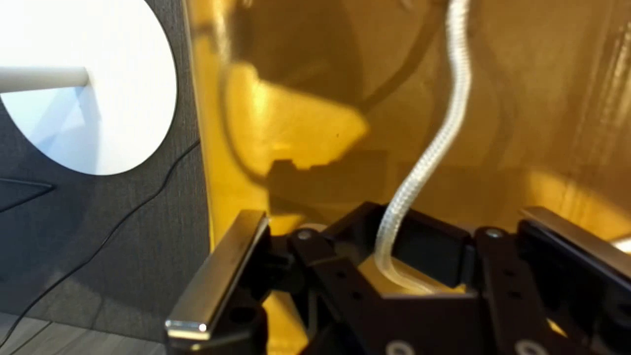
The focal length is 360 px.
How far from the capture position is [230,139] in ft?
0.703

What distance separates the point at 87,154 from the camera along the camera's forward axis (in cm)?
108.8

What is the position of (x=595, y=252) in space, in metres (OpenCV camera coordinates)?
(0.082, 0.022, 0.106)

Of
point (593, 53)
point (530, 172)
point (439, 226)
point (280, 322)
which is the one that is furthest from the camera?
point (530, 172)

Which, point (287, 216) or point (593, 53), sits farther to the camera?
point (287, 216)

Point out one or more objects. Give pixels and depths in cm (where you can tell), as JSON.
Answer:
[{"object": "white braided cord", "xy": [459, 79]}, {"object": "tan leather chair seat", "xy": [315, 123], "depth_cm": 20.4}]

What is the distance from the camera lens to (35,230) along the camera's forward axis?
1225 mm

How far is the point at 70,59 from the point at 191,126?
1.245 feet

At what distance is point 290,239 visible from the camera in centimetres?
12.0

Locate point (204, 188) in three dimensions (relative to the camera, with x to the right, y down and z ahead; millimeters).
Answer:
(-321, 30, 1048)

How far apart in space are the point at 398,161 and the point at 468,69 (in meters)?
0.059

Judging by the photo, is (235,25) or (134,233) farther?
(134,233)

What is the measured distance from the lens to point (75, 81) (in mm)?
974

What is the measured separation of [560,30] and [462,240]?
4.93 inches

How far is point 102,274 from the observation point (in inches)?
48.09

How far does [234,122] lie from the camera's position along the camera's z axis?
210 millimetres

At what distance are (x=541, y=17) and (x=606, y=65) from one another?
3.9 centimetres

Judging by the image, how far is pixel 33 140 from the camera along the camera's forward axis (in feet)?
3.656
